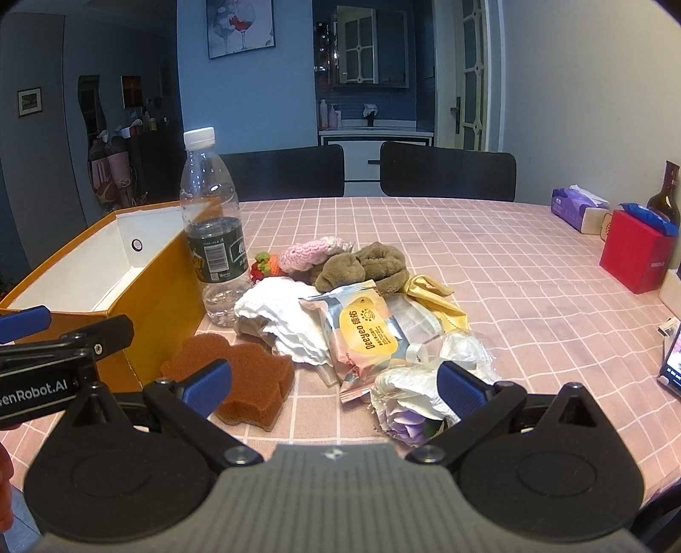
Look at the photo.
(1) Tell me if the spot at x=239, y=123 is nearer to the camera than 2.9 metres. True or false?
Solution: true
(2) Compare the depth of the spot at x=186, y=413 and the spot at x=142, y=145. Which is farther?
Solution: the spot at x=142, y=145
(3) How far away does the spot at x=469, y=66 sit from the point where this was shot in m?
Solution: 1.40 metres
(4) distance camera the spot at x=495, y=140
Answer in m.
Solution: 1.12 metres
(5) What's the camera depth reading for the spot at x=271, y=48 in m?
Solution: 1.52 metres
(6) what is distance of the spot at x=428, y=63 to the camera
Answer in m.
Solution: 1.74 metres
